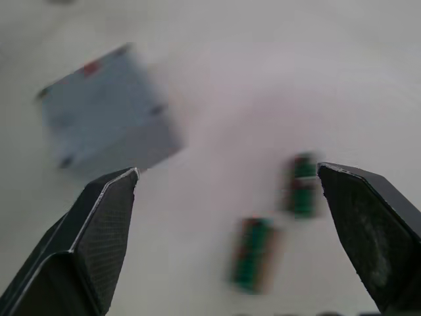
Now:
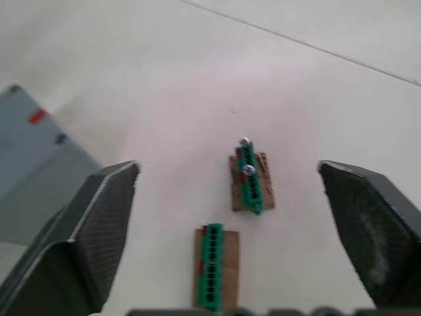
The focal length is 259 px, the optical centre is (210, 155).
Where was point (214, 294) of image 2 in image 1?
moved
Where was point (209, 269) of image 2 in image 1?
moved
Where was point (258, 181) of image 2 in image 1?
moved
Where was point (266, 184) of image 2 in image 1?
moved
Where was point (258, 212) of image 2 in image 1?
moved
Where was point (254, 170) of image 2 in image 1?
moved
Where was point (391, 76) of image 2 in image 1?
out of view
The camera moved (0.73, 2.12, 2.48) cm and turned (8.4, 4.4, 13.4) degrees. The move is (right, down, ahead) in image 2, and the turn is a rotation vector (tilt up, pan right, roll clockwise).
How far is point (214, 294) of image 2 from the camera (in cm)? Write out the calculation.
Same point in image 1: it moved, so can't triangulate
Estimated depth ≈ 13.4 cm
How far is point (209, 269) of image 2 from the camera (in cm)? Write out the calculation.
Same point in image 1: it moved, so can't triangulate
Estimated depth ≈ 14.3 cm
